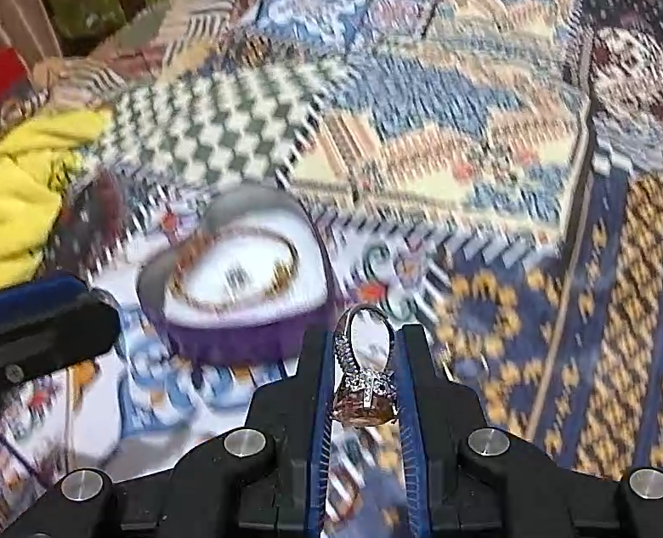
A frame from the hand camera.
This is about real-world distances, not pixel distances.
For the log: distance between point x=166, y=463 and point x=242, y=499? Answer: ~16.7 centimeters
Which is more close to camera, point x=546, y=300 or point x=178, y=203? Answer: point x=546, y=300
Where along the depth axis is point x=496, y=26, counting from the camera? Answer: ~52.8 centimeters
What's the camera's distance to point x=242, y=499? Answer: ~7.3 centimeters
What's the camera's distance to point x=489, y=394? Answer: ~22.3 centimeters
